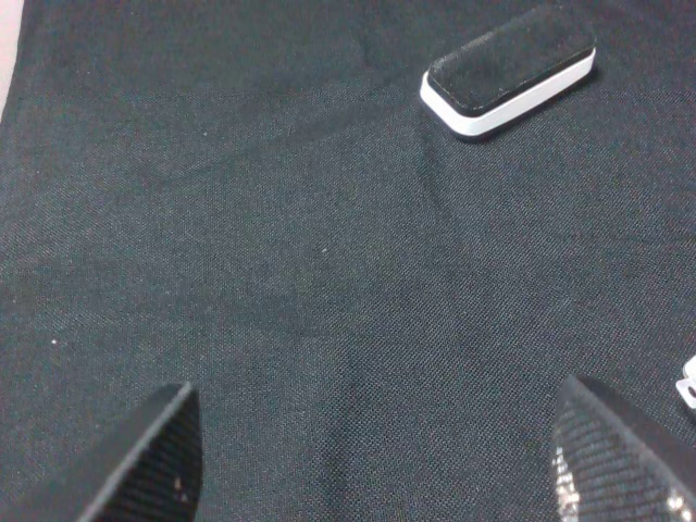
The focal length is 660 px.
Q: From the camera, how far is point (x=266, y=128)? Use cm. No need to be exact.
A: Approx. 48 cm
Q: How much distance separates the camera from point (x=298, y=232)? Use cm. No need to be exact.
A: Approx. 43 cm
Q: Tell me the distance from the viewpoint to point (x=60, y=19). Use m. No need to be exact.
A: Approx. 0.55 m
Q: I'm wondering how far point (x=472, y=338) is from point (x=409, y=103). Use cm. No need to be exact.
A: Approx. 19 cm
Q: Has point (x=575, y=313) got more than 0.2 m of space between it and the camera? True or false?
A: True
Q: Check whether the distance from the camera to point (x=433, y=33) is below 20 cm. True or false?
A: False
